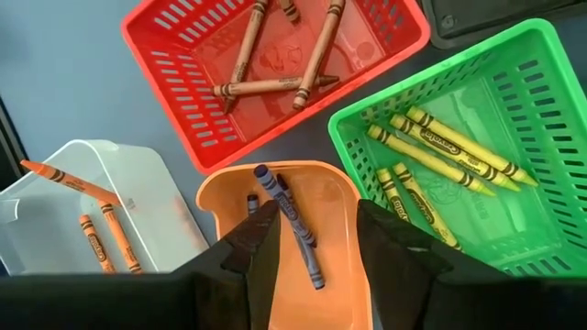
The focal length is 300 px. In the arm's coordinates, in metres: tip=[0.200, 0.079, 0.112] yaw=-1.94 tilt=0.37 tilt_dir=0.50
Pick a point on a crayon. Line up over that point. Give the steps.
Crayon: at (418, 115)
Spot straight below the gripper: (340, 184)
Error right in the image ≈ 0.044 m
Error up in the image ≈ 0.039 m
Image right, in the arm's axes = (cos(yaw), sin(yaw)) = (cos(-1.94), sin(-1.94)) = (-0.361, -0.933)
Image up, in the arm's axes = (-sin(yaw), cos(yaw)) = (0.933, -0.361)
Move = error right × image right + error up × image up = 0.044 × (-0.361, -0.933) + 0.039 × (0.933, -0.361) = (0.021, -0.055) m
Goal = tip + move = (0.200, 0.079) + (0.021, -0.055) = (0.221, 0.024) m
Length of the move = √(0.021² + (-0.055)²) = 0.059 m
Lined up to begin with (within 0.02 m)? 0.059 ≥ 0.02, so no
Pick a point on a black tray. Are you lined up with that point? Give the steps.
Black tray: at (465, 21)
Spot straight below the gripper: (340, 184)
Error right in the image ≈ 0.069 m
Error up in the image ≈ 0.099 m
Image right, in the arm's axes = (cos(yaw), sin(yaw)) = (cos(-1.94), sin(-1.94)) = (-0.361, -0.933)
Image up, in the arm's axes = (-sin(yaw), cos(yaw)) = (0.933, -0.361)
Move = error right × image right + error up × image up = 0.069 × (-0.361, -0.933) + 0.099 × (0.933, -0.361) = (0.067, -0.100) m
Goal = tip + move = (0.200, 0.079) + (0.067, -0.100) = (0.267, -0.021) m
Length of the move = √(0.067² + (-0.100)²) = 0.120 m
Lined up (within 0.02 m)? 0.120 ≥ 0.02, so no
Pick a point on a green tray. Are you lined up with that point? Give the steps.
Green tray: at (502, 92)
Spot straight below the gripper: (340, 184)
Error right in the image ≈ 0.091 m
Error up in the image ≈ 0.053 m
Image right, in the arm's axes = (cos(yaw), sin(yaw)) = (cos(-1.94), sin(-1.94)) = (-0.361, -0.933)
Image up, in the arm's axes = (-sin(yaw), cos(yaw)) = (0.933, -0.361)
Move = error right × image right + error up × image up = 0.091 × (-0.361, -0.933) + 0.053 × (0.933, -0.361) = (0.017, -0.104) m
Goal = tip + move = (0.200, 0.079) + (0.017, -0.104) = (0.217, -0.025) m
Length of the move = √(0.017² + (-0.104)²) = 0.105 m
Lined up (within 0.02 m)? 0.105 ≥ 0.02, so no
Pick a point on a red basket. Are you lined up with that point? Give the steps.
Red basket: at (182, 33)
Spot straight below the gripper: (340, 184)
Error right in the image ≈ -0.119 m
Error up in the image ≈ 0.099 m
Image right, in the arm's axes = (cos(yaw), sin(yaw)) = (cos(-1.94), sin(-1.94)) = (-0.361, -0.933)
Image up, in the arm's axes = (-sin(yaw), cos(yaw)) = (0.933, -0.361)
Move = error right × image right + error up × image up = -0.119 × (-0.361, -0.933) + 0.099 × (0.933, -0.361) = (0.135, 0.075) m
Goal = tip + move = (0.200, 0.079) + (0.135, 0.075) = (0.335, 0.154) m
Length of the move = √(0.135² + 0.075²) = 0.154 m
Lined up (within 0.02 m)? 0.154 ≥ 0.02, so no
